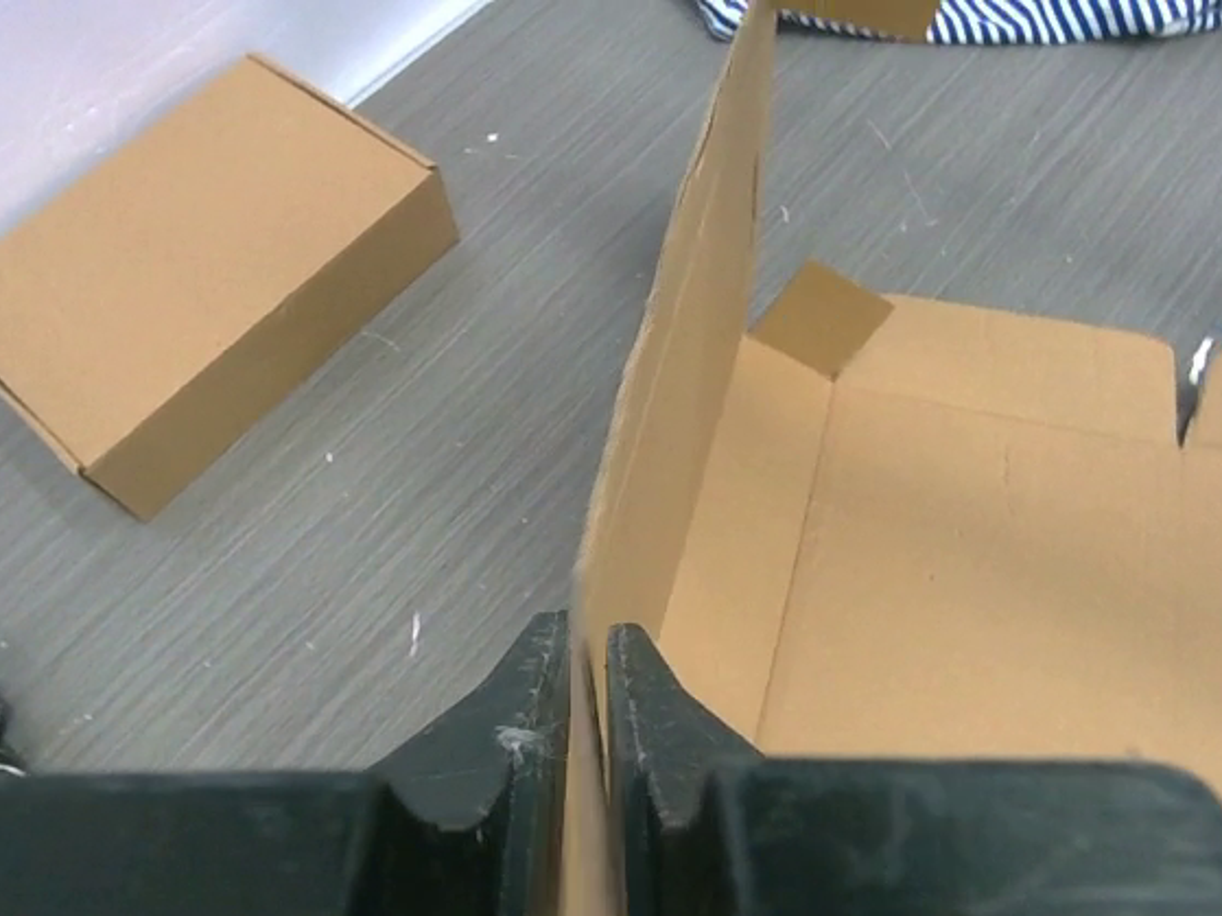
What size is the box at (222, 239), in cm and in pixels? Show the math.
Actual span ≈ 25.8 cm
Edges: (25, 418), (358, 118)
Apparent span = sqrt((358 - 25)^2 + (418 - 118)^2) = 448 px
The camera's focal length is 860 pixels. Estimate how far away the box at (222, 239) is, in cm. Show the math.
Distance = focal length * actual span / apparent span = 860 * 25.8 / 448 = 49.5 cm
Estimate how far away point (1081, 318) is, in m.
0.482
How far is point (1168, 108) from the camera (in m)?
0.542
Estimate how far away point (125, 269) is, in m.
0.487
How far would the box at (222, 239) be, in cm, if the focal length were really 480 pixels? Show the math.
Distance = focal length * actual span / apparent span = 480 * 25.8 / 448 = 27.6 cm
